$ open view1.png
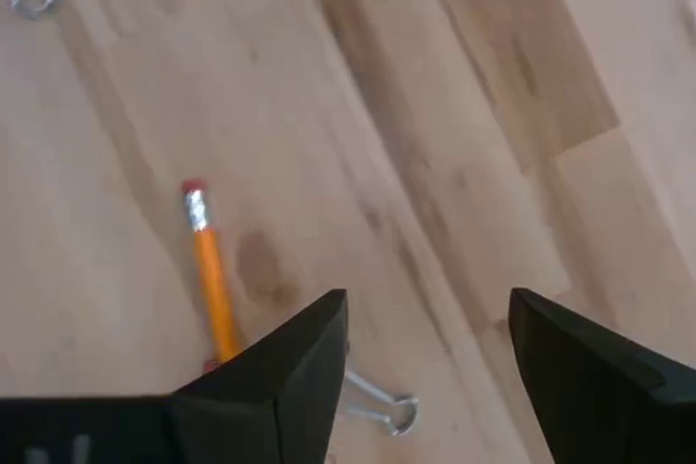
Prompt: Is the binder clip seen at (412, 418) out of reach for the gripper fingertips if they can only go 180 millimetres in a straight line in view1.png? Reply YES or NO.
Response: NO

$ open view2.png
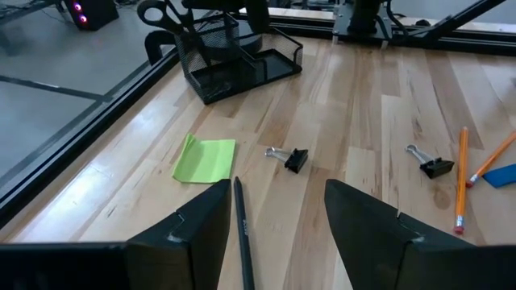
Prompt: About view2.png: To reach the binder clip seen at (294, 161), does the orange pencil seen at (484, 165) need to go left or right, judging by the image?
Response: left

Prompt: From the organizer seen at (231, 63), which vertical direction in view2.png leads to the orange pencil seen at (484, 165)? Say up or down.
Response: down

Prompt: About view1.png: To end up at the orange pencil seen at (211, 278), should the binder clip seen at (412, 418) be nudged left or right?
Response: left

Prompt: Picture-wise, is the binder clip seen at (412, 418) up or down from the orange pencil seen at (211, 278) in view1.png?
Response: down

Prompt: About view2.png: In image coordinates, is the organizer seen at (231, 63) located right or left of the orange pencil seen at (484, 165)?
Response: left

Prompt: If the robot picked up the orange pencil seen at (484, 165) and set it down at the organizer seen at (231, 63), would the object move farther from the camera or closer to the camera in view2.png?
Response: farther

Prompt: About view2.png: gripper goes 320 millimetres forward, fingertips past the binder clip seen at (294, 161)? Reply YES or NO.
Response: YES

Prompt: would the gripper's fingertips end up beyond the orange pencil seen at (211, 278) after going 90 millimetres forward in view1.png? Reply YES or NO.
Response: YES

